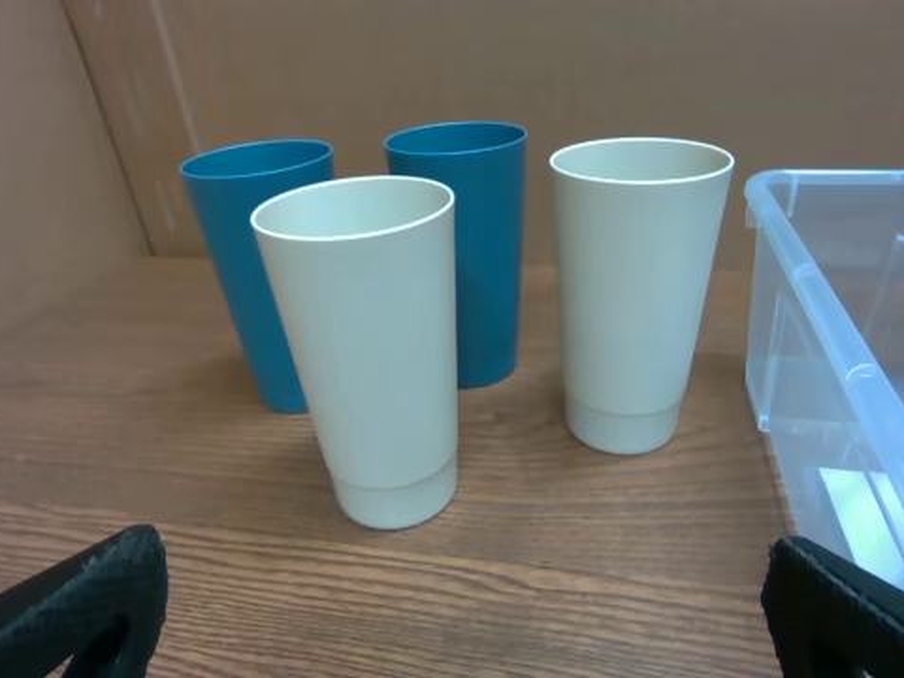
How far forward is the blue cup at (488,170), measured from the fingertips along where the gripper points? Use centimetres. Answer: 29.0cm.
